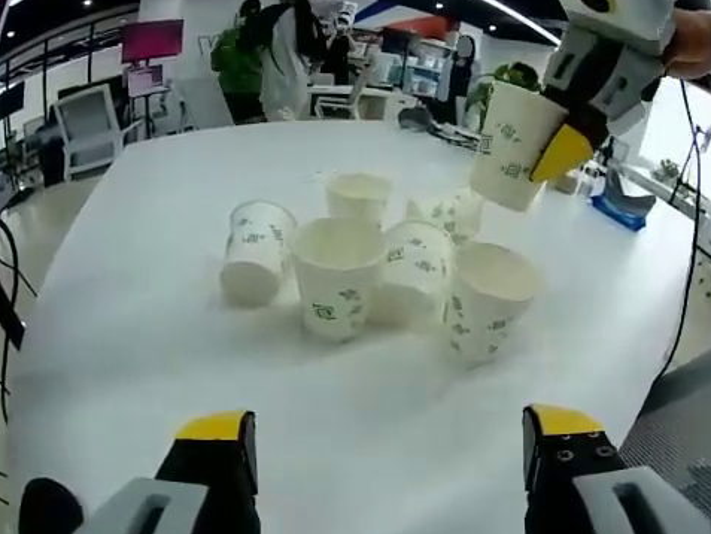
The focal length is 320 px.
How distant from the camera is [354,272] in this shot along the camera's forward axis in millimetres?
208

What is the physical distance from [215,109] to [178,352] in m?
1.36

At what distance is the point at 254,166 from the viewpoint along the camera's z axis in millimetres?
598

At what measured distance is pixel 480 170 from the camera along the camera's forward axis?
0.20 m

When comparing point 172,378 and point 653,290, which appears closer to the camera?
point 172,378

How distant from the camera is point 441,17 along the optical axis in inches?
165.92

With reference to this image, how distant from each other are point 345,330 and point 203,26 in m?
5.03

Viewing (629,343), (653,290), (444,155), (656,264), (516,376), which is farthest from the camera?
(444,155)

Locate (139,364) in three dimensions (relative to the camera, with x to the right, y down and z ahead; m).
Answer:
(-0.183, 0.080, 0.208)

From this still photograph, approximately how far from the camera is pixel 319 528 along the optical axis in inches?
5.24

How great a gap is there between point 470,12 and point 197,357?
632.6 centimetres

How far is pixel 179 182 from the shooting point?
517 mm

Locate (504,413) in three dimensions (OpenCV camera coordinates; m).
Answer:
(0.112, 0.114, 0.202)

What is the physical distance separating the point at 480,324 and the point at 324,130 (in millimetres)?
862

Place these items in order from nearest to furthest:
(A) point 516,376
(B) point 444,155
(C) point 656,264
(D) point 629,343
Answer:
(A) point 516,376
(D) point 629,343
(C) point 656,264
(B) point 444,155

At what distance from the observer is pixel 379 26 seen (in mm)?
4306

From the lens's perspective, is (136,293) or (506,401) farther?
(136,293)

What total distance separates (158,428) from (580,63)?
0.39 metres

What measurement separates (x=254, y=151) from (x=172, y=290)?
50.8 centimetres

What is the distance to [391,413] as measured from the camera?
0.669 feet

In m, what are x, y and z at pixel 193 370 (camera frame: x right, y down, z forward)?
(-0.130, 0.080, 0.215)

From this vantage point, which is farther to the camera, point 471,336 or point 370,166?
point 370,166

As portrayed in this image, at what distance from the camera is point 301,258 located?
21.2 cm
